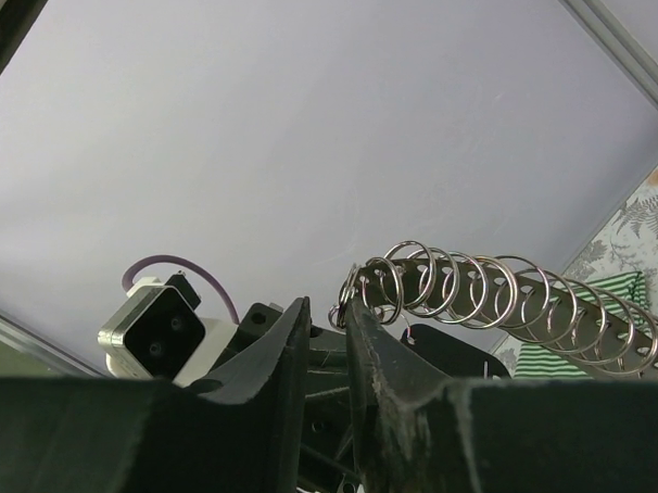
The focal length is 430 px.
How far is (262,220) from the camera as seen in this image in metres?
0.734

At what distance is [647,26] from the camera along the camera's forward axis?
0.664 meters

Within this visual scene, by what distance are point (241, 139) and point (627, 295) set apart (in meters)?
0.616

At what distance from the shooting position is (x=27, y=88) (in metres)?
0.656

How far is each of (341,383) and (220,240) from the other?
584mm

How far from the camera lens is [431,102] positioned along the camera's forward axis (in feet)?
2.359

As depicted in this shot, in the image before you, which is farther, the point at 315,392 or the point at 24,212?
the point at 24,212

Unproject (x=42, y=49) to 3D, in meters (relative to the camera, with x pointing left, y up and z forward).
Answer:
(0.435, 0.300, 0.646)

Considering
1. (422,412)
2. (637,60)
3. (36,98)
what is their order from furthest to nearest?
(637,60), (36,98), (422,412)

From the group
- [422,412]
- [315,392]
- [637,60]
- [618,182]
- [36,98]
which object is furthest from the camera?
[618,182]

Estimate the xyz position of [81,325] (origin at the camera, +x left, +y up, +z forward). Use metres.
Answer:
(0.435, -0.139, 0.743)

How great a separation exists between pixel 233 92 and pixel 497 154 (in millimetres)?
463

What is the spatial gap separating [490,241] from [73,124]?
2.411 feet

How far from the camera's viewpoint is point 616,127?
2.488 ft

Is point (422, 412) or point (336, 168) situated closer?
point (422, 412)

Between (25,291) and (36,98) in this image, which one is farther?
(25,291)

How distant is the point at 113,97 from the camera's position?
2.196 feet

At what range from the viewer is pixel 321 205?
0.739 m

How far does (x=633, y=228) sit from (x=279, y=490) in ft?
2.537

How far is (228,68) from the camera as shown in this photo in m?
0.677

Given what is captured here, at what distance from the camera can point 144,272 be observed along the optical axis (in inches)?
28.79

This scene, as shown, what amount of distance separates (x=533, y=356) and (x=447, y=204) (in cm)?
28.9

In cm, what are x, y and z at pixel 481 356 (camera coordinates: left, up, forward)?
(-6.2, -4.5, 17.1)
